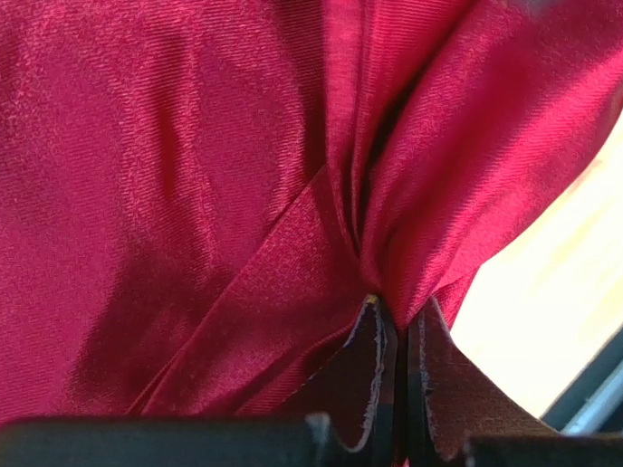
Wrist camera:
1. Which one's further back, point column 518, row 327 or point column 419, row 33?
Point column 518, row 327
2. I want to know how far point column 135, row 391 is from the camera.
14.1 centimeters
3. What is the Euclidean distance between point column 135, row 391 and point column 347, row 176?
6.9 centimeters
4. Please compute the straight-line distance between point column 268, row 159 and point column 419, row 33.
4.5 centimeters
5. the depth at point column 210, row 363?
14.3 centimeters
